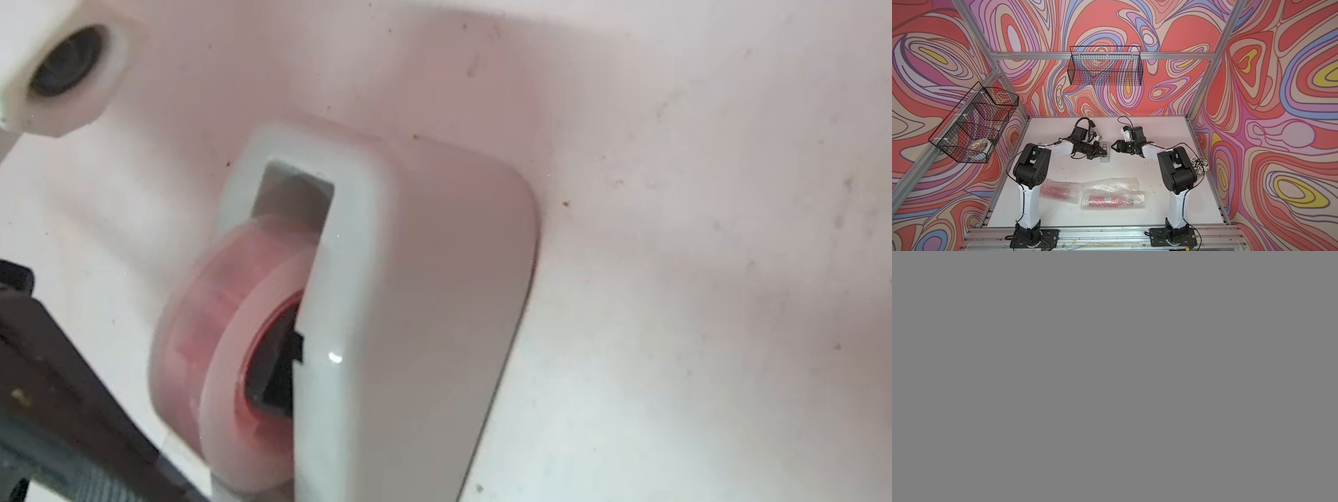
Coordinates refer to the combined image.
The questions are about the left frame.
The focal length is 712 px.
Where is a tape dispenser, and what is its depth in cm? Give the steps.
Position in the image: (412, 328)
Opposite edges: (150, 359), (469, 469)
Span in the image = √((469 − 150)² + (469 − 359)²) = 337 px
True span ≈ 7.4 cm
Distance from the camera = focal length × true span ÷ span in the image = 712 × 7.4 ÷ 337 = 15.6 cm
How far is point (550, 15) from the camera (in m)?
0.173
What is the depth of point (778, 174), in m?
0.135
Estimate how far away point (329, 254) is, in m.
0.141
